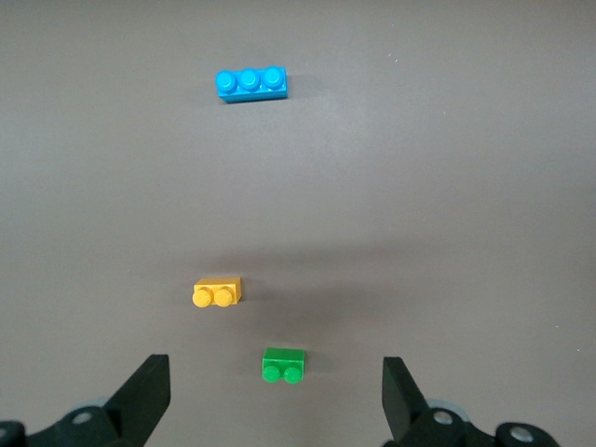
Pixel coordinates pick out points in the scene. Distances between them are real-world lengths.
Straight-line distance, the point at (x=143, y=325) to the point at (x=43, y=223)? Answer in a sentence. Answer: My estimate is 22.4 cm.
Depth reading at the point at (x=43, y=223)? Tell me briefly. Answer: Looks like 56.1 cm.
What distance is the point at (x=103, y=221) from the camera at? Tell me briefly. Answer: About 55.9 cm from the camera.
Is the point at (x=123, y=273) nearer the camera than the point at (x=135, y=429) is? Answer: No.
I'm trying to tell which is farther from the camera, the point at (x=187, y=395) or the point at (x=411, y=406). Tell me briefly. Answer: Farther: the point at (x=187, y=395)
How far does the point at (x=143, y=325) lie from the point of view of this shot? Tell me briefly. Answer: About 58.2 cm from the camera.
